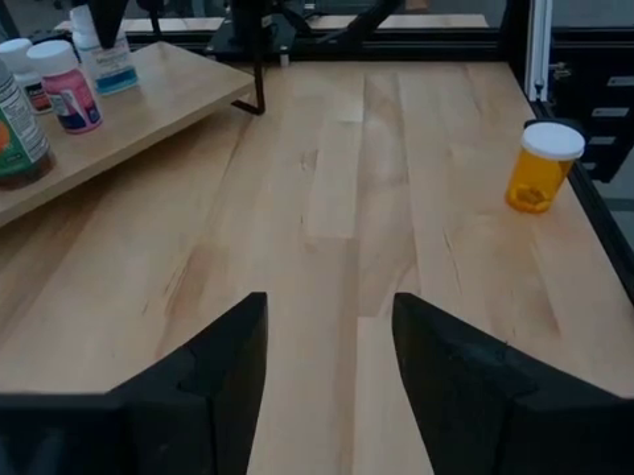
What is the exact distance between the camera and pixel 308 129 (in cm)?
49.1

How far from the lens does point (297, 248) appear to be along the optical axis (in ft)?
1.18

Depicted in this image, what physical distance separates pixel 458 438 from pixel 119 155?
396mm

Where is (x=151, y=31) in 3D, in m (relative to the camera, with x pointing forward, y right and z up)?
(0.683, -0.270, 0.337)

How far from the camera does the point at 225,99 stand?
46.1 centimetres

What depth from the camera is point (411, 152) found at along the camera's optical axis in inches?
17.94

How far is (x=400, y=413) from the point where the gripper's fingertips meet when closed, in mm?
182

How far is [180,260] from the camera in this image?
352 mm

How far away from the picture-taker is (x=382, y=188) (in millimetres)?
415

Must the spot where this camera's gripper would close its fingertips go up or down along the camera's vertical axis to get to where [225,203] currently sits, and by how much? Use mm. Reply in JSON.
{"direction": "up", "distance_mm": 52}

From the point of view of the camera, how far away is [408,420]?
0.852ft

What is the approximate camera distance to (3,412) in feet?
0.11

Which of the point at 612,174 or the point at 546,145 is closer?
the point at 546,145

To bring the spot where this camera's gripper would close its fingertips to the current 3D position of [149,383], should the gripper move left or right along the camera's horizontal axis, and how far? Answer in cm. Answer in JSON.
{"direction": "left", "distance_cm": 2.9}

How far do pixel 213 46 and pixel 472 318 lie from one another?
0.52 meters

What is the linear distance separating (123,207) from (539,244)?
372mm

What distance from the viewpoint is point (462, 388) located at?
0.07 metres

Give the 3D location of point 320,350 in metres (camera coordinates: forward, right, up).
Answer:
(0.293, 0.002, -0.077)

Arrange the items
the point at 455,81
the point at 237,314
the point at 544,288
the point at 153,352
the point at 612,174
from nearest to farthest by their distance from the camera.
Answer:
1. the point at 237,314
2. the point at 153,352
3. the point at 544,288
4. the point at 455,81
5. the point at 612,174

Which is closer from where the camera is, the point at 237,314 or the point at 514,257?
the point at 237,314

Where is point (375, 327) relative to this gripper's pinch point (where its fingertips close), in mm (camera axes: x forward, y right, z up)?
(196, 36, -44)

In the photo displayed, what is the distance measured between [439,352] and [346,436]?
0.646ft

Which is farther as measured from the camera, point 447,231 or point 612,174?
point 612,174

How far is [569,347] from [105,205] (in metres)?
0.40

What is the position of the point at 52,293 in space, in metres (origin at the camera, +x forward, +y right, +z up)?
(0.327, -0.210, -0.045)

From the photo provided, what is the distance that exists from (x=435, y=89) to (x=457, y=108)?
0.05m

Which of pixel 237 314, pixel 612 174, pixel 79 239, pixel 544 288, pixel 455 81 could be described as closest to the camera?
pixel 237 314
